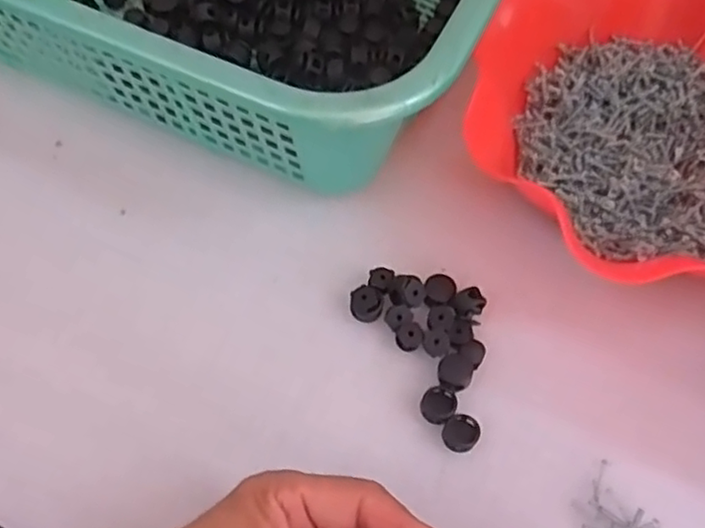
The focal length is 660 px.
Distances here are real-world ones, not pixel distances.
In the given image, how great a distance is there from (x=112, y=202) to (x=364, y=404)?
18.5 cm

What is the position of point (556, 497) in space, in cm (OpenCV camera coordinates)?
(9.6, 11.1, 29.8)

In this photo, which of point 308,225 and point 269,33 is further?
point 269,33

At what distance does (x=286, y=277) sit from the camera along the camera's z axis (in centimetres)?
35.3

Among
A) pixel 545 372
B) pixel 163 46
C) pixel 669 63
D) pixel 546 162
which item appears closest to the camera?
pixel 163 46

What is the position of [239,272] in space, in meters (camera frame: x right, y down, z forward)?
(-0.061, 0.007, 0.358)

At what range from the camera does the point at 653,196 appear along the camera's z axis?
356mm

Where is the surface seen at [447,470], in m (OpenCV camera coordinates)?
(0.046, 0.100, 0.305)

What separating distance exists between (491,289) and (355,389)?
92 millimetres

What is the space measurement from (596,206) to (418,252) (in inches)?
3.74

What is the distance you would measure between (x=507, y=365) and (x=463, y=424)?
0.043 meters

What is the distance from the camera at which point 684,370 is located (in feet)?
1.101

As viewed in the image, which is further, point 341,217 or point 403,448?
point 341,217

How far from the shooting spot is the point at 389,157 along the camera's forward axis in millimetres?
388

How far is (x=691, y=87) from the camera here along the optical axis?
0.397m

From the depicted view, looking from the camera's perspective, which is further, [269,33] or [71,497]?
[269,33]

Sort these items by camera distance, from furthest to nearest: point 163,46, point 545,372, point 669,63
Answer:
point 669,63 → point 545,372 → point 163,46

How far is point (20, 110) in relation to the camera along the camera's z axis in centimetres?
39.8

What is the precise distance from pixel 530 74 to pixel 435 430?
217mm

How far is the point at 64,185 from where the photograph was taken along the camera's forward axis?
38.3 centimetres

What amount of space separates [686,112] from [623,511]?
0.232m

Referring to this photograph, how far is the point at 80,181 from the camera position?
1.266 feet

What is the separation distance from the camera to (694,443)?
12.38 inches
